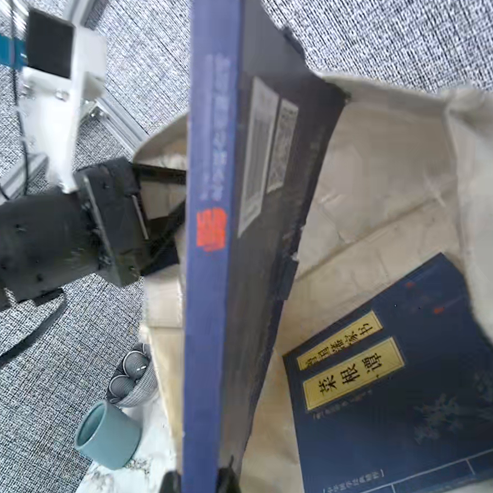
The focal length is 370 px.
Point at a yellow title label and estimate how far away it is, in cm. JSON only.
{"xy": [378, 360], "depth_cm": 30.5}
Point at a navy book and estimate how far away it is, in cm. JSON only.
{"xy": [419, 415], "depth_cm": 25.9}
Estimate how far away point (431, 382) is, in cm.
26.5
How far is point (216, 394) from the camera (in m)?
0.071
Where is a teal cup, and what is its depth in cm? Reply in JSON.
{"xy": [107, 431], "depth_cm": 54.3}
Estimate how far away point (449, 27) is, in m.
0.393
